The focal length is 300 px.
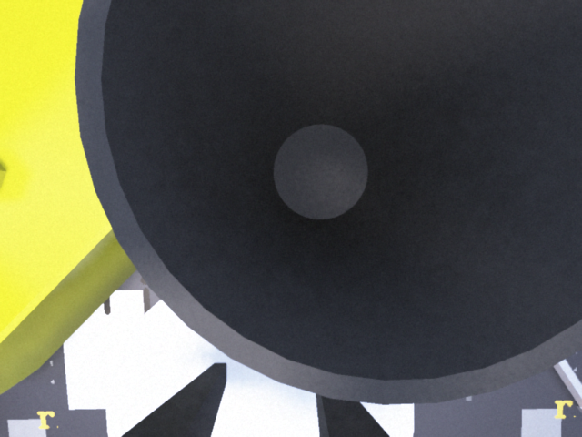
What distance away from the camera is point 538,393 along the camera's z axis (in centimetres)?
15.3

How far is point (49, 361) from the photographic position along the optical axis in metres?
0.156

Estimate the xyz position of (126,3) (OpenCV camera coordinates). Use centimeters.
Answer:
(-1.9, -2.5, 3.5)

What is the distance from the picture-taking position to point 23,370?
0.440 ft

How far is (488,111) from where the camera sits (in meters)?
0.064

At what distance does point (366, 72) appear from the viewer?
0.297 feet

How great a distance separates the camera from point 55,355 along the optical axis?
0.156 m

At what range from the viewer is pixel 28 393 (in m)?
0.157

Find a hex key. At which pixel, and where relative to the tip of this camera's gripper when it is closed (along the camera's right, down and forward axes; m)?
(570, 381), offset (0.145, 0.003, -0.003)

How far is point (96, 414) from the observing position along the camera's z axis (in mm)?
158

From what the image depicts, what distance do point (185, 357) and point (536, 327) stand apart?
0.485ft

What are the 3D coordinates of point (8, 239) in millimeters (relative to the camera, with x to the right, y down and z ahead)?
(-139, 10, 149)

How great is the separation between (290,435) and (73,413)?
0.114 metres

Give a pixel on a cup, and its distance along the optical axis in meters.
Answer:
(374,169), 0.134 meters
